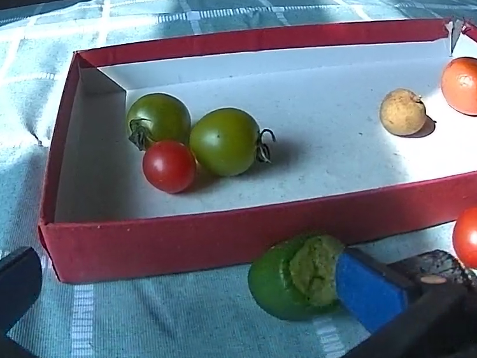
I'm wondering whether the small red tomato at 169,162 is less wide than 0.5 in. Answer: No.
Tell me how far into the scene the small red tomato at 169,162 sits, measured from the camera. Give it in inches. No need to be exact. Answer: 9 in.
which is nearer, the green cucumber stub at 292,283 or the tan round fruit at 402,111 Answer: The green cucumber stub.
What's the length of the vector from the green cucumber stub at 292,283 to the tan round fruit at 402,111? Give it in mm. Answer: 151 mm.
